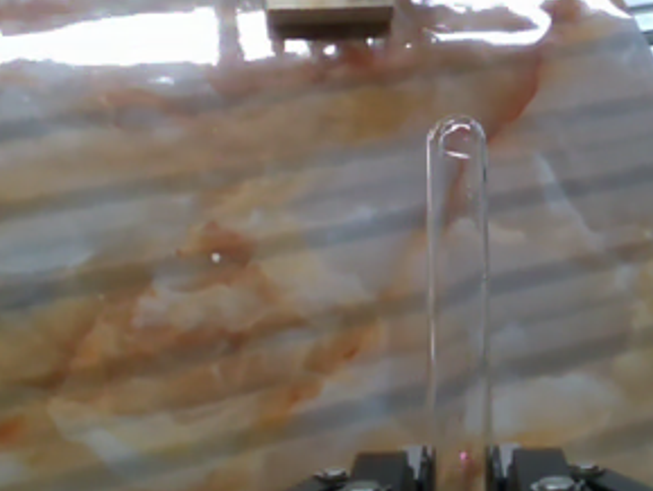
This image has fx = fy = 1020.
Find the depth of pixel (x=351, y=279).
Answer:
17.6 in.
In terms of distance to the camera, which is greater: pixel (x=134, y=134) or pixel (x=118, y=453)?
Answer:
Pixel (x=134, y=134).
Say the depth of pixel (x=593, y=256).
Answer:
18.1 in.
